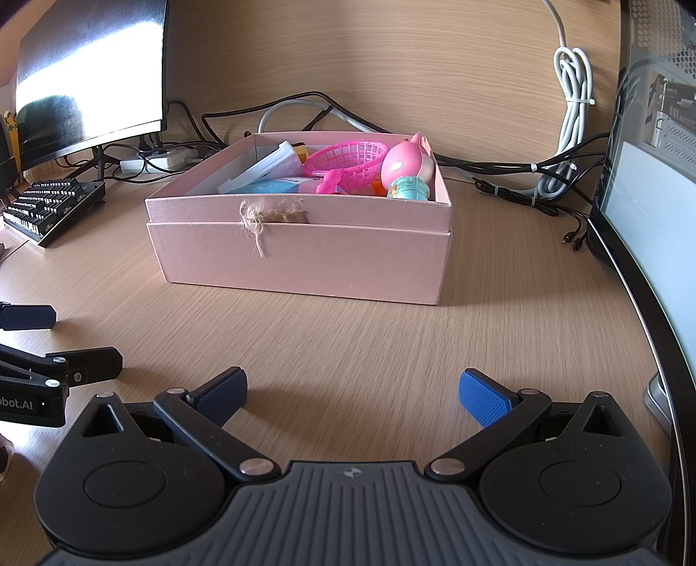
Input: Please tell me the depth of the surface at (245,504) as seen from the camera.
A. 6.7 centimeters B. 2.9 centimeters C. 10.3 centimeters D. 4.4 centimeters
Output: D
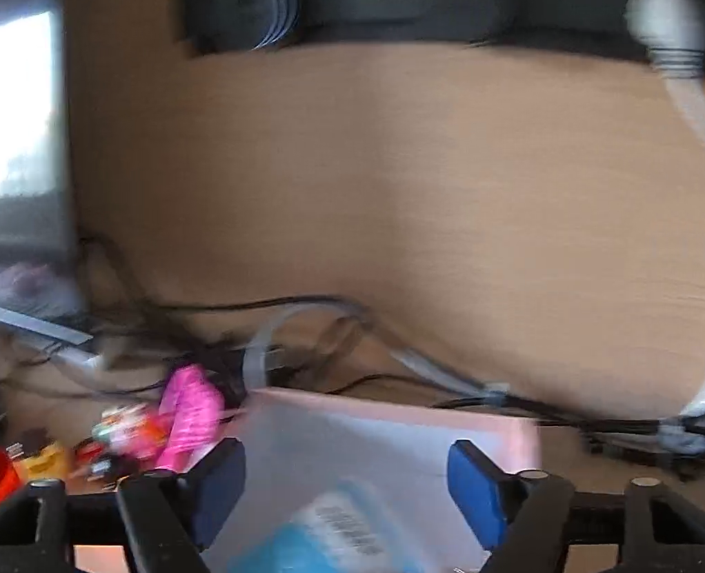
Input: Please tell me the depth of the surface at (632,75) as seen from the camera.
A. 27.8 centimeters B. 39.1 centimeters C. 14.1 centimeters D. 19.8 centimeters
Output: A
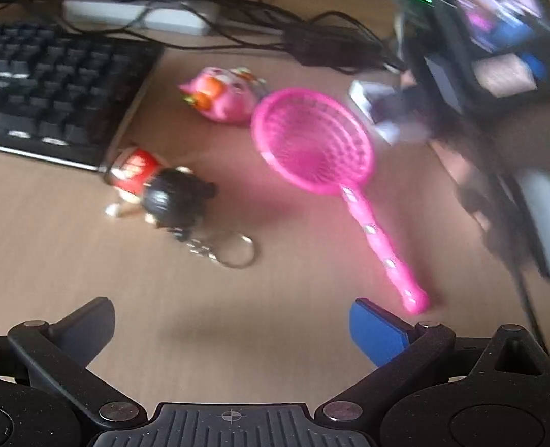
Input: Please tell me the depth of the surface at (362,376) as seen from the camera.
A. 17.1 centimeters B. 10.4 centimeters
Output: A
